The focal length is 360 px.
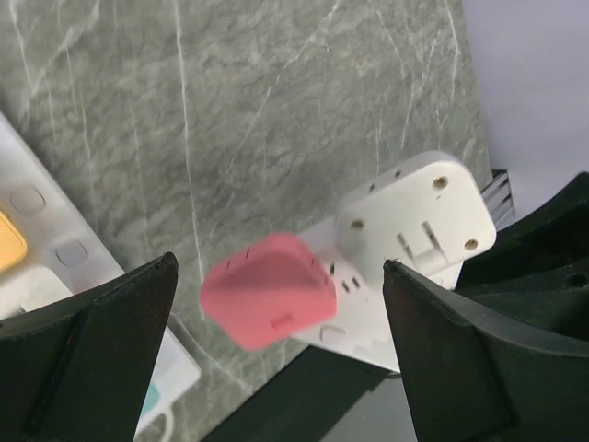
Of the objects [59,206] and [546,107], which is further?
[546,107]

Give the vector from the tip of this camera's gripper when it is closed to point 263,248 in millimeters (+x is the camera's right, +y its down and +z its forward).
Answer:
(-8, -6, 26)

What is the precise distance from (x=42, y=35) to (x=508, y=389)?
313mm

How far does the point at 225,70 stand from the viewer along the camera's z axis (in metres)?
0.31

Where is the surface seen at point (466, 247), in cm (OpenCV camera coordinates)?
(8.0, 1.1, 16.5)

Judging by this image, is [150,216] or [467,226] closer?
[467,226]

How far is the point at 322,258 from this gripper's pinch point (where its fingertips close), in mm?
43

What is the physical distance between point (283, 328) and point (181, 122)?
0.638ft

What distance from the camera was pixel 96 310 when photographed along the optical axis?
0.295ft

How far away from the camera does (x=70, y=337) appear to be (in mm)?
80

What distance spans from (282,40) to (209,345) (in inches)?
11.67

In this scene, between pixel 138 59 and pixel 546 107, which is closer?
pixel 138 59

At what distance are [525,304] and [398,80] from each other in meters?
0.33

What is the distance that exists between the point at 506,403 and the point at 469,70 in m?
0.56

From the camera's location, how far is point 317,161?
0.38 meters

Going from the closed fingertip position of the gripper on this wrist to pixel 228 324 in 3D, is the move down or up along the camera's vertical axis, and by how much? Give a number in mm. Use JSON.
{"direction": "down", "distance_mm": 37}

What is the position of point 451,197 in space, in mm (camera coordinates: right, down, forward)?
(67, -11, 152)

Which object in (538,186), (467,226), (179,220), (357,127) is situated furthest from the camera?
(538,186)

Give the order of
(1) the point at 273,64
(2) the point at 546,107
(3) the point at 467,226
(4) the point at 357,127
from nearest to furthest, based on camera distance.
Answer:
(3) the point at 467,226
(1) the point at 273,64
(4) the point at 357,127
(2) the point at 546,107

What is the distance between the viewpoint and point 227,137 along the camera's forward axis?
12.64 inches

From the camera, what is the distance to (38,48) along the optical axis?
23.9 centimetres

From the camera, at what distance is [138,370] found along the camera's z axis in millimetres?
114

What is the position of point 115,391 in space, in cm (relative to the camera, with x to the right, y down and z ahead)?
(-5.0, 4.7, 10.0)

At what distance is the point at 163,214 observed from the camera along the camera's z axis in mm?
297

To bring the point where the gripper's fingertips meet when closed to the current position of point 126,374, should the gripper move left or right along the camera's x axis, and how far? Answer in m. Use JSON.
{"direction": "left", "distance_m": 0.044}

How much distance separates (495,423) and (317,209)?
1.063 feet

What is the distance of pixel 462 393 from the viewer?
0.08m
